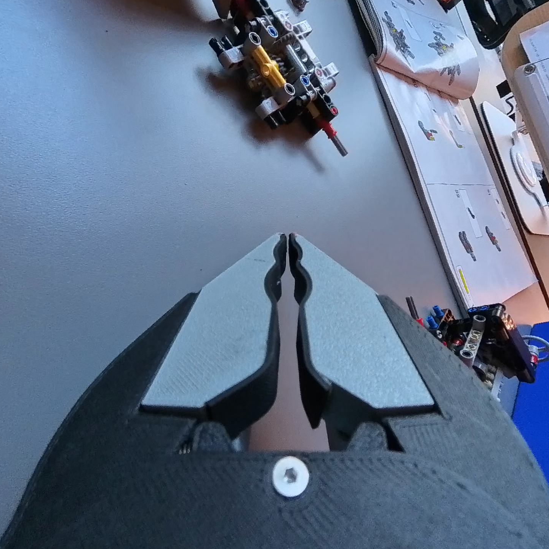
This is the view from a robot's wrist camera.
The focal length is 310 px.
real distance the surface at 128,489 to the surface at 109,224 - 4.1 inches
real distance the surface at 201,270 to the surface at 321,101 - 5.3 inches
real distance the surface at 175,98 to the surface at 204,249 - 3.2 inches
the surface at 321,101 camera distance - 7.5 inches
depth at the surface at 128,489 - 2.0 inches
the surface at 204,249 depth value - 5.8 inches
